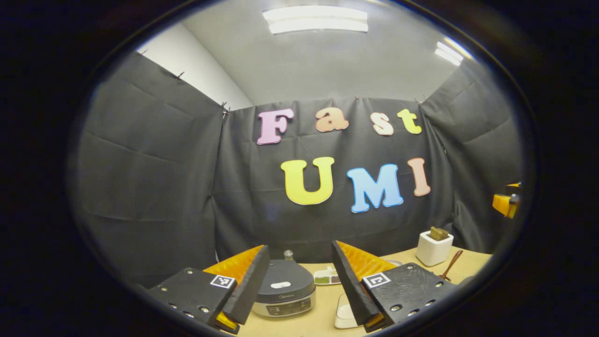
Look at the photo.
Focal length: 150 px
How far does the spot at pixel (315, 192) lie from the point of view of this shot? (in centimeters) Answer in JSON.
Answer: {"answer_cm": 93.7}
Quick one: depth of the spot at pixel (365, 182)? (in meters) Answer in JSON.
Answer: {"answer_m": 0.930}
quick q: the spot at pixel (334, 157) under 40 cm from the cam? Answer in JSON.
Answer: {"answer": false}
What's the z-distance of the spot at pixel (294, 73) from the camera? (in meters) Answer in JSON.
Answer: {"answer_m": 2.037}
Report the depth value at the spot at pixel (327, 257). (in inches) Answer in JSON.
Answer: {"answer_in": 32.4}
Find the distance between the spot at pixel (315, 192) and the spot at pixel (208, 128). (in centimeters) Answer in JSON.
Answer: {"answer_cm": 105.1}
